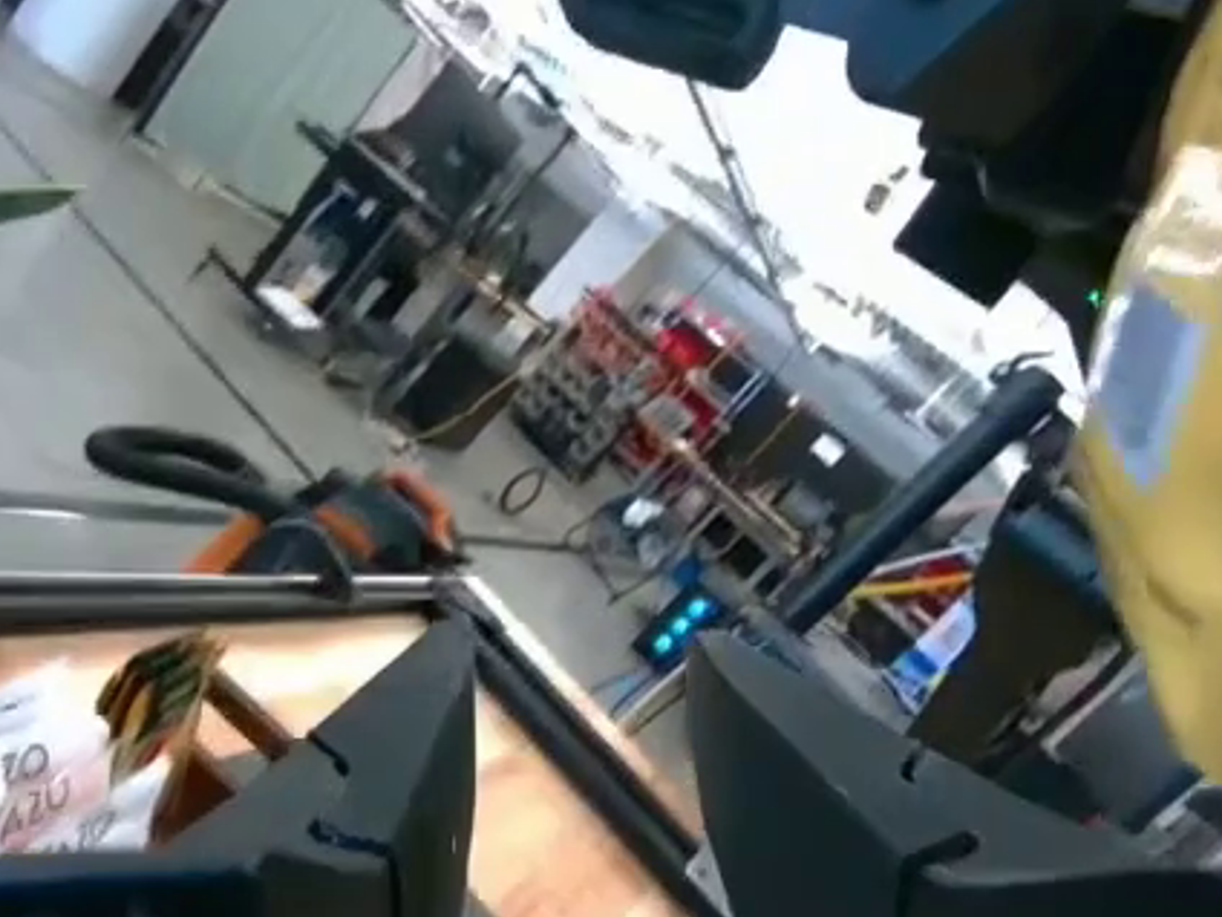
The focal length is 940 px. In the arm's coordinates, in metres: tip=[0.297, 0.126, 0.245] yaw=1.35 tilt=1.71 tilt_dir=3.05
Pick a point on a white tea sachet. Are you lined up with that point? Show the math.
White tea sachet: pixel (15, 762)
Where the gripper would land, going straight down: below the picture
Error right in the picture ≈ -0.063 m
Error up in the picture ≈ 0.144 m
Picture right, in the arm's axes = (cos(yaw), sin(yaw)) = (cos(1.35), sin(1.35)) = (0.219, 0.976)
Picture up, in the arm's axes = (-sin(yaw), cos(yaw)) = (-0.976, 0.219)
Move = error right * picture right + error up * picture up = -0.063 * (0.219, 0.976) + 0.144 * (-0.976, 0.219) = (-0.154, -0.030) m
New position = tip + move = (0.297, 0.126) + (-0.154, -0.030) = (0.143, 0.096) m
Distance to move = sqrt((-0.154)^2 + (-0.030)^2) = 0.157 m
Lined up (within 0.02 m)? 0.157 >= 0.02, so no
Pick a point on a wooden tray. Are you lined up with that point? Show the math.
Wooden tray: pixel (246, 716)
Where the gripper would land, going straight down: below the picture
Error right in the picture ≈ -0.017 m
Error up in the picture ≈ 0.255 m
Picture right, in the arm's axes = (cos(yaw), sin(yaw)) = (cos(1.35), sin(1.35)) = (0.219, 0.976)
Picture up, in the arm's axes = (-sin(yaw), cos(yaw)) = (-0.976, 0.219)
Move = error right * picture right + error up * picture up = -0.017 * (0.219, 0.976) + 0.255 * (-0.976, 0.219) = (-0.253, 0.039) m
New position = tip + move = (0.297, 0.126) + (-0.253, 0.039) = (0.044, 0.165) m
Distance to move = sqrt((-0.253)^2 + 0.039^2) = 0.256 m
Lined up (within 0.02 m)? 0.256 >= 0.02, so no
